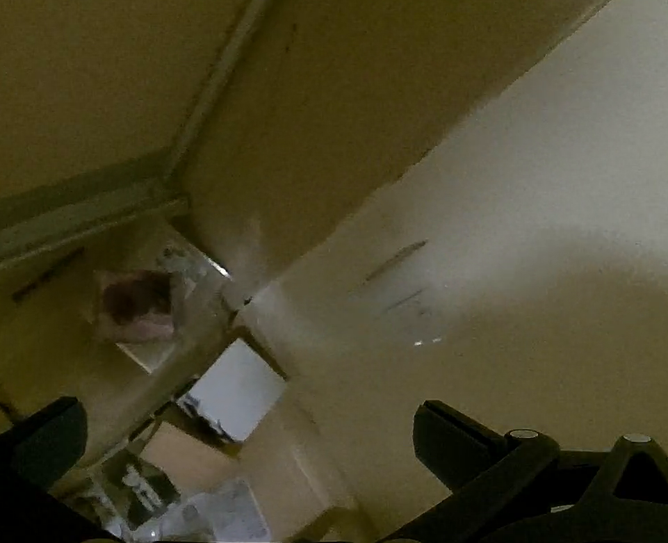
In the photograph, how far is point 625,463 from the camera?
0.07 metres

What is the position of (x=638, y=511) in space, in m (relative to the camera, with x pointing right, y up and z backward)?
(0.046, -0.034, -0.060)

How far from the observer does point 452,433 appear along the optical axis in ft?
0.35

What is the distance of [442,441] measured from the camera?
0.11 meters

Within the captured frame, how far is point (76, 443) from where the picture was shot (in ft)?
0.34

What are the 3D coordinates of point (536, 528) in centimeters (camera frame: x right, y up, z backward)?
(2.9, -3.5, -6.1)

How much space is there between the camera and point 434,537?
0.06m

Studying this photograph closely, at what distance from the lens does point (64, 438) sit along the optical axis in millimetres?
100

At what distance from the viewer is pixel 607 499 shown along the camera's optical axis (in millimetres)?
64

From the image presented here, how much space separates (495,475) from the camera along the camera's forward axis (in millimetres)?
77
